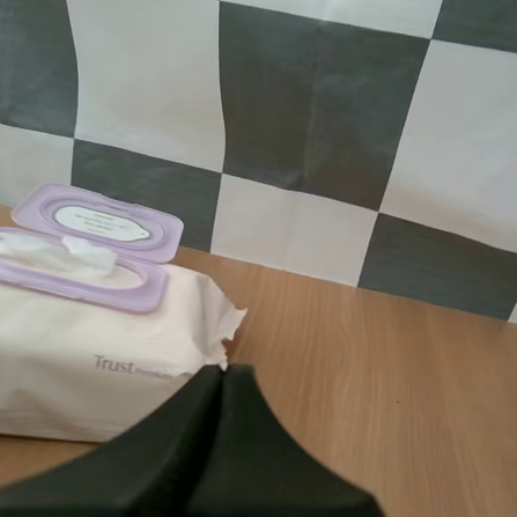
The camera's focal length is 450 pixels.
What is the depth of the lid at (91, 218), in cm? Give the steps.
Physical size: about 10.8 cm
Endpoints: (26, 199), (177, 244)
Size in the image = sqrt((177 - 26)^2 + (244 - 199)^2) = 158 px
Depth = focal length * physical size / size in the image = 450 * 10.8 / 158 = 30.8 cm
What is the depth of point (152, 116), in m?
0.423
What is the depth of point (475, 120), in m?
0.351
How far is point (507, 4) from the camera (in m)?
0.307
